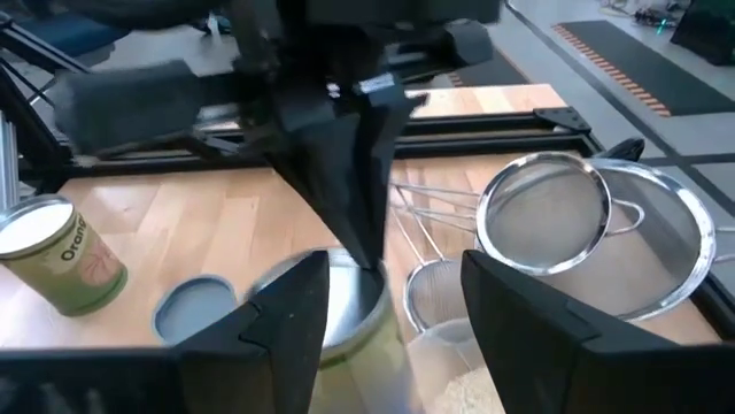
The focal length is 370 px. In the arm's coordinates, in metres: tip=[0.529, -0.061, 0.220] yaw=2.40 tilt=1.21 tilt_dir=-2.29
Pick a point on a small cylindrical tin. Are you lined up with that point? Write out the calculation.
Small cylindrical tin: at (57, 254)
Going straight down, the gripper lands at: (399, 379)
Offset right in the picture: about -0.281 m
Offset up in the picture: about 0.137 m
Picture right, in the arm's axes = (cos(yaw), sin(yaw)) = (cos(2.40), sin(2.40)) = (-0.737, 0.675)
Picture up, in the arm's axes = (-sin(yaw), cos(yaw)) = (-0.675, -0.737)
Move = offset right * picture right + offset up * picture up = -0.281 * (-0.737, 0.675) + 0.137 * (-0.675, -0.737) = (0.115, -0.291) m
New position = tip + move = (0.529, -0.061) + (0.115, -0.291) = (0.644, -0.352) m
Length of the move = sqrt(0.115^2 + (-0.291)^2) = 0.313 m
Lined up (within 0.02 m)? 0.313 >= 0.02, so no
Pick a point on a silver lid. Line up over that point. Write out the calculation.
Silver lid: at (37, 217)
Going straight down, the gripper lands at: (399, 379)
Offset right in the picture: about -0.306 m
Offset up in the picture: about 0.163 m
Picture right, in the arm's axes = (cos(yaw), sin(yaw)) = (cos(2.40), sin(2.40)) = (-0.737, 0.675)
Picture up, in the arm's axes = (-sin(yaw), cos(yaw)) = (-0.675, -0.737)
Move = offset right * picture right + offset up * picture up = -0.306 * (-0.737, 0.675) + 0.163 * (-0.675, -0.737) = (0.115, -0.327) m
New position = tip + move = (0.529, -0.061) + (0.115, -0.327) = (0.644, -0.388) m
Length of the move = sqrt(0.115^2 + (-0.327)^2) = 0.347 m
Lined up before the move (within 0.02 m)? 0.347 >= 0.02, so no
